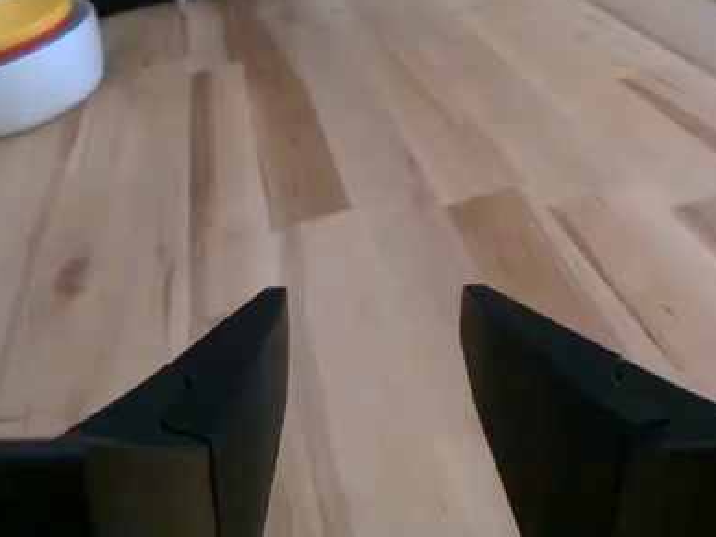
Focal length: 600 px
Question: How much further along its pointing direction must the tool tip go to reach the level of the white bowl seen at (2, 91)?
Options: 0.692 m | 0.345 m | 1.388 m
Answer: 0.345 m

Question: Please report the left/right offset of the white bowl from the gripper.
Options: right: 0.255 m | left: 0.255 m
Answer: left: 0.255 m

